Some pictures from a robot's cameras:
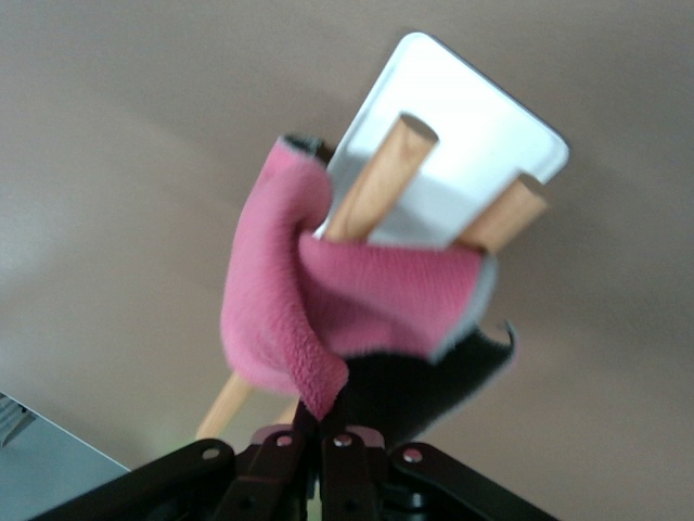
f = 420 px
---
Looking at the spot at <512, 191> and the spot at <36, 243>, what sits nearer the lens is the spot at <512, 191>.
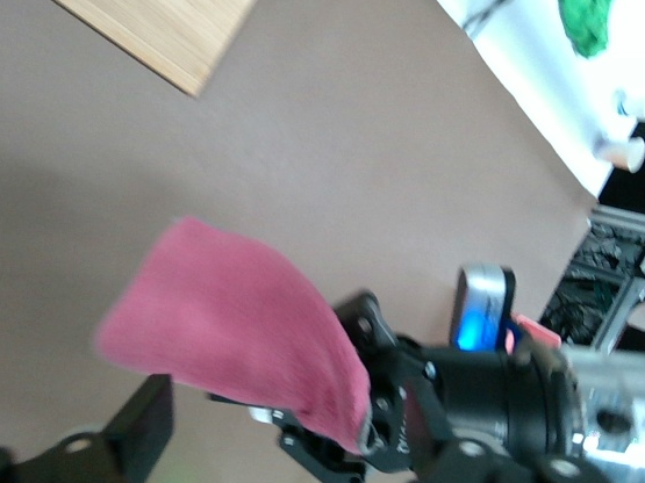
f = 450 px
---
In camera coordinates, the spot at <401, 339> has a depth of 0.242m.
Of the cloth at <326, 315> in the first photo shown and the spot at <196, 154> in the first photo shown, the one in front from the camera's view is the cloth at <326, 315> in the first photo shown.
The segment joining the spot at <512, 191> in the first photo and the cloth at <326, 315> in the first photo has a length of 0.079m.
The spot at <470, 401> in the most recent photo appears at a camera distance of 0.214m.
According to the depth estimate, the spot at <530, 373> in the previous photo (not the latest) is 0.314m from the camera.
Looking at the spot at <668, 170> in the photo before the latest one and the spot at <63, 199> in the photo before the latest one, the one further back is the spot at <63, 199> in the photo before the latest one.
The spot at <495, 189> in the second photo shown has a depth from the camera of 0.966m.
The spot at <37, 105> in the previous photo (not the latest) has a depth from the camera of 0.340m.
